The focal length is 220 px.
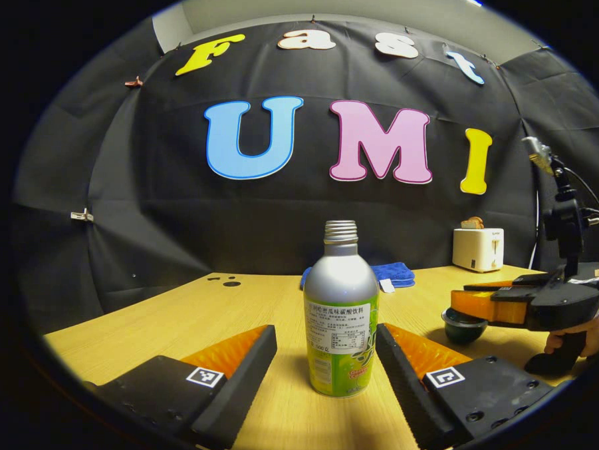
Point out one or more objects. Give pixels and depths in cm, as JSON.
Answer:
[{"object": "uncapped bottle", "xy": [340, 312], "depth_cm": 12.3}]

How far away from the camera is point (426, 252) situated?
2.008 ft

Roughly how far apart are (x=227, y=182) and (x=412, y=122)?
1.908 ft

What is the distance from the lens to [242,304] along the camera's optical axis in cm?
40.8

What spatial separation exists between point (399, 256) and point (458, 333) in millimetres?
464

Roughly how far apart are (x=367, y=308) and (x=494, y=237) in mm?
641

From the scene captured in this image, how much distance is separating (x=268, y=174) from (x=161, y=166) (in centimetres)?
37.4

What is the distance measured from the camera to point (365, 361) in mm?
128

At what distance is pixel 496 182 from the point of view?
0.53m

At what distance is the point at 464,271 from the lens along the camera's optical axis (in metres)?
0.53

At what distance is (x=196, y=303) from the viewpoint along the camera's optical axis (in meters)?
0.40

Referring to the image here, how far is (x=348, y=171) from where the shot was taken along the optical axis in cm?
54.8

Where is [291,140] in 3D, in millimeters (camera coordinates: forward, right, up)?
(534, -27, 260)

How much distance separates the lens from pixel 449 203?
0.57 m

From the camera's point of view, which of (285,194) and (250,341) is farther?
(285,194)

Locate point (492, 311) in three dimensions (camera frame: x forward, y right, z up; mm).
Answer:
(128, 190, -100)

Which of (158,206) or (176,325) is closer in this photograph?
(176,325)

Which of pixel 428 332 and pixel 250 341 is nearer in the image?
pixel 250 341
